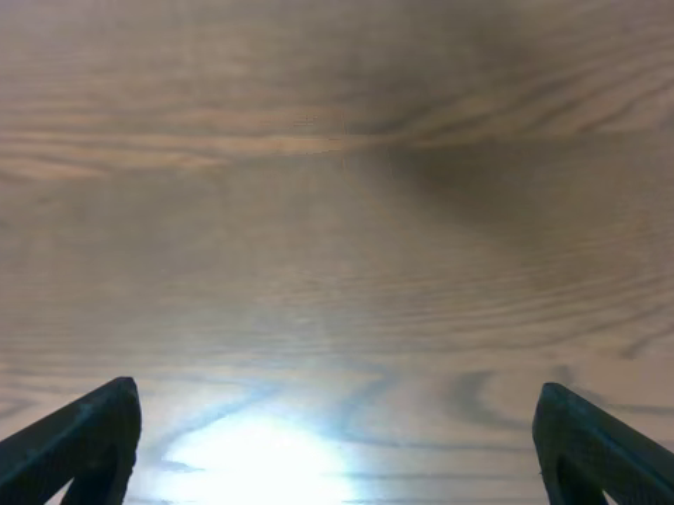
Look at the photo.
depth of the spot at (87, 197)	37.5 cm
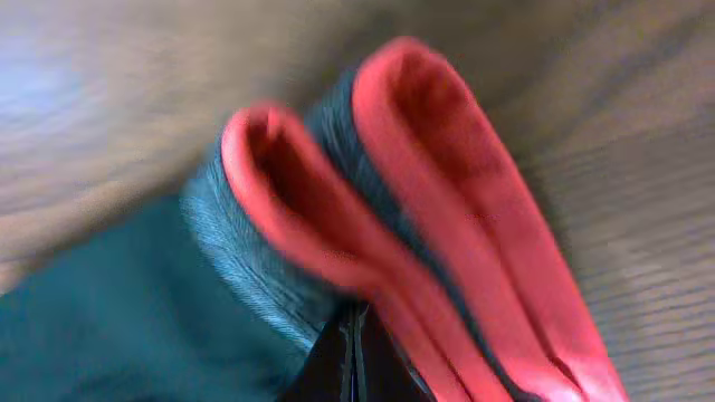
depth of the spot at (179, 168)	15.8 cm
